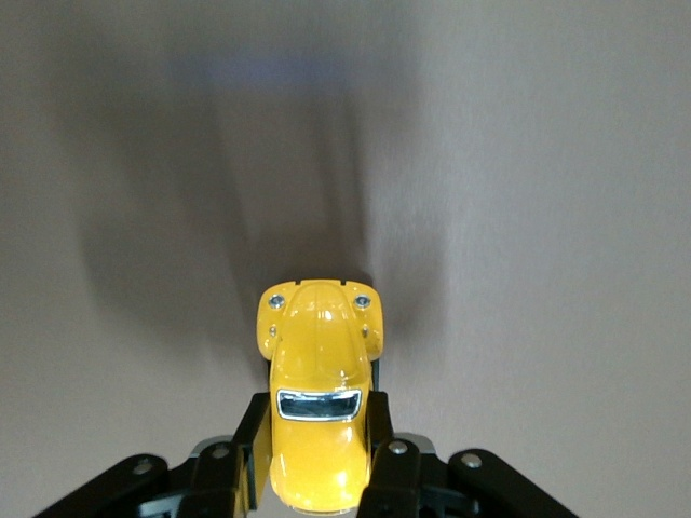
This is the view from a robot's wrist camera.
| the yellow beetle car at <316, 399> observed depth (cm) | 13.5 |
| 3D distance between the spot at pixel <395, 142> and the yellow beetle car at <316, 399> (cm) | 9.0 |
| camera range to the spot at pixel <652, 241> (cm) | 15.6 |
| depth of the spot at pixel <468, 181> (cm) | 14.8 |
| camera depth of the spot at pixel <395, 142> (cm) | 14.3 |
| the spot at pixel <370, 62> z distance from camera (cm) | 13.5 |
